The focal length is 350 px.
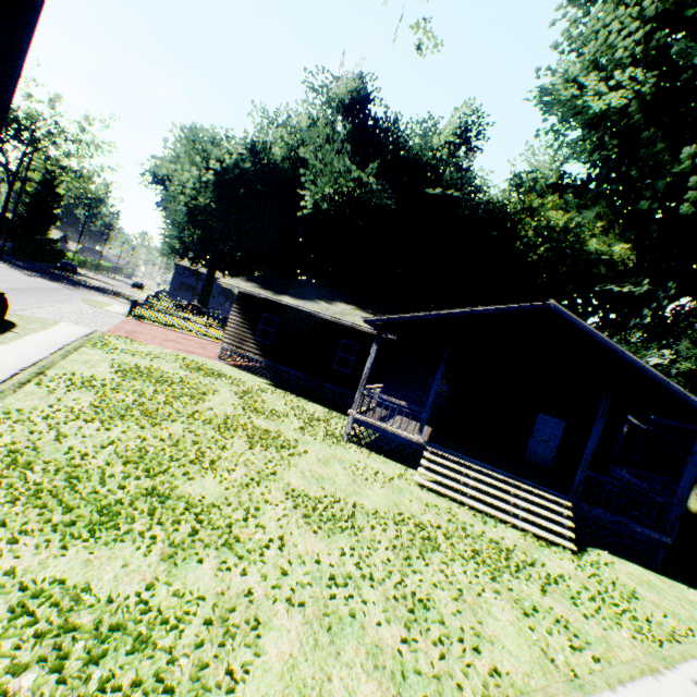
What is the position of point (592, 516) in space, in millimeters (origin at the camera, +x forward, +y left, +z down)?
(10656, -7476, 5145)

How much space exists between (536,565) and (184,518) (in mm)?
7685

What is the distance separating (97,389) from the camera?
9836 mm

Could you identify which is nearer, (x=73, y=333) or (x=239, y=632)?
(x=239, y=632)

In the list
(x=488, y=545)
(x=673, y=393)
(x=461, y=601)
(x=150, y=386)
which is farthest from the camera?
(x=150, y=386)

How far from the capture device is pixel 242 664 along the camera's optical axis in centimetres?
356

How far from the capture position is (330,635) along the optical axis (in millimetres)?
4305

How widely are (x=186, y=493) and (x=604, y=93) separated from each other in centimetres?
2977

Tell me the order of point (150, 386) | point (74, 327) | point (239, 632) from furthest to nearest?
point (74, 327) → point (150, 386) → point (239, 632)

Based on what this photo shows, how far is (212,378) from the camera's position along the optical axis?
15852 mm

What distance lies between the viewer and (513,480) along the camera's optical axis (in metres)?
11.1

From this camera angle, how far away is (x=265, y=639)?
3961 mm

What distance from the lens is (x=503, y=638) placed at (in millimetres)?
5262

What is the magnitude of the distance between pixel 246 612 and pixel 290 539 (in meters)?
1.72

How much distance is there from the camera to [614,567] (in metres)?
9.39

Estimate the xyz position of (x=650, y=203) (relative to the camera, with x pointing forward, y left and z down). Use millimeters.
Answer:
(20234, -17547, -8442)

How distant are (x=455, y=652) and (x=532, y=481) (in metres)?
8.51

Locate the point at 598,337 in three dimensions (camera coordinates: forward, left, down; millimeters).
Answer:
(10445, -7491, -343)

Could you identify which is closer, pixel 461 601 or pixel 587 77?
pixel 461 601

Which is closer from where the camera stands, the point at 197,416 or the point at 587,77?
the point at 197,416

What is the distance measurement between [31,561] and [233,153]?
77.3 feet

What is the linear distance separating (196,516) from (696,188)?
1027 inches

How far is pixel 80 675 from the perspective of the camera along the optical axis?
3021mm
